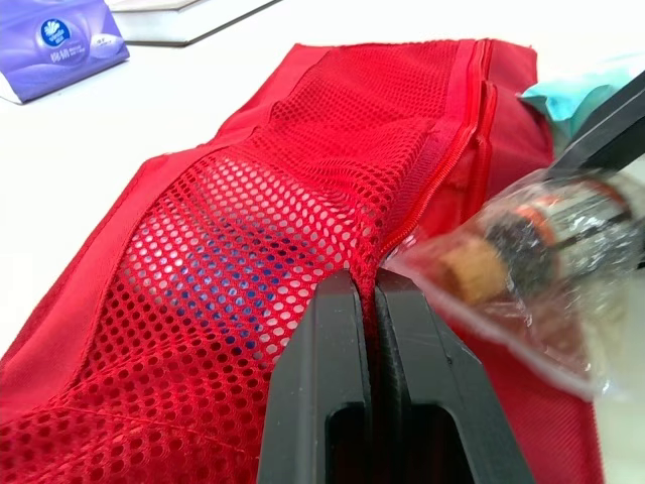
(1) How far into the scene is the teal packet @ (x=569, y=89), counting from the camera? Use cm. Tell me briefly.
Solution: The camera sees the teal packet @ (x=569, y=89) at a depth of 17.9 cm.
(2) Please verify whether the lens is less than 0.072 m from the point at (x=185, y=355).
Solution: No.
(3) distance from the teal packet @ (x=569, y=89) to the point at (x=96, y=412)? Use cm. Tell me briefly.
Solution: The estimated distance from the point at (x=96, y=412) to the teal packet @ (x=569, y=89) is 21.7 cm.
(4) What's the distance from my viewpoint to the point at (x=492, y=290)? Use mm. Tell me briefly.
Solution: The point at (x=492, y=290) is at a depth of 111 mm.
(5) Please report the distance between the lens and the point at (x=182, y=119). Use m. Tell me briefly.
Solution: From the lens, the point at (x=182, y=119) is about 0.256 m away.
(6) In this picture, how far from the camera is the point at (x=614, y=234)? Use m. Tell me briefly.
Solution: The point at (x=614, y=234) sits 0.115 m from the camera.
